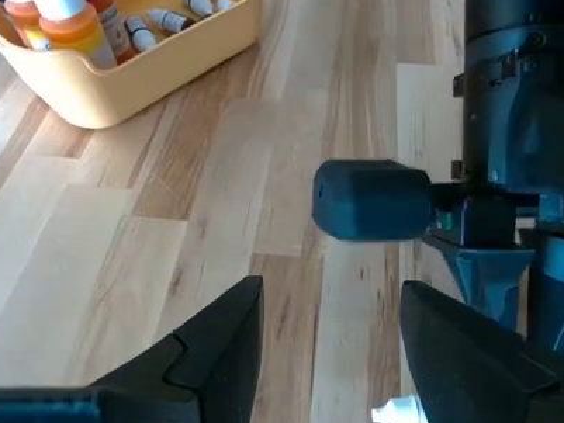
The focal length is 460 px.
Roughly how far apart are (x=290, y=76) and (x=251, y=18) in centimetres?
5.5

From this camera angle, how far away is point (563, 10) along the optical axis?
0.532ft

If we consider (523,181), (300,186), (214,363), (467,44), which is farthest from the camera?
(300,186)

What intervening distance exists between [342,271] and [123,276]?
12.9 cm

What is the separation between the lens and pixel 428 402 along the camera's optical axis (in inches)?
3.44

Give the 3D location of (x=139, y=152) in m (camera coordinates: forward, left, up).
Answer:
(0.331, 0.101, 0.042)

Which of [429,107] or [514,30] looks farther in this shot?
[429,107]

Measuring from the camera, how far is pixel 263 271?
26.8cm

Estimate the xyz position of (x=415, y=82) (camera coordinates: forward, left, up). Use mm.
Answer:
(365, -108, 104)

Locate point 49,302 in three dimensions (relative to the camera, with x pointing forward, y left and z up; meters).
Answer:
(0.262, 0.132, -0.052)

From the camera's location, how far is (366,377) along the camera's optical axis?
22.9cm

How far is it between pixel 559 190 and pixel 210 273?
18.6 centimetres

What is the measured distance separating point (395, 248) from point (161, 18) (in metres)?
0.29

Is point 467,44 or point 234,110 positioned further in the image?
point 234,110

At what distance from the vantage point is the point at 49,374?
23.7 cm

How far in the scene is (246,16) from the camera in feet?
1.19

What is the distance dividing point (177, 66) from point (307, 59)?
0.357 feet

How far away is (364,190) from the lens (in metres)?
0.17

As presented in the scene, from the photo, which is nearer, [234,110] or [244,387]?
[244,387]

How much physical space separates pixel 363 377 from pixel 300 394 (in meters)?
0.03

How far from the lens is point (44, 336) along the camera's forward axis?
0.25 m

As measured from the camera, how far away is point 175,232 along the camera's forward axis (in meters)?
0.29

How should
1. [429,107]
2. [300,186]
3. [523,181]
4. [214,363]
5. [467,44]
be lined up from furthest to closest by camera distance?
1. [429,107]
2. [300,186]
3. [467,44]
4. [523,181]
5. [214,363]
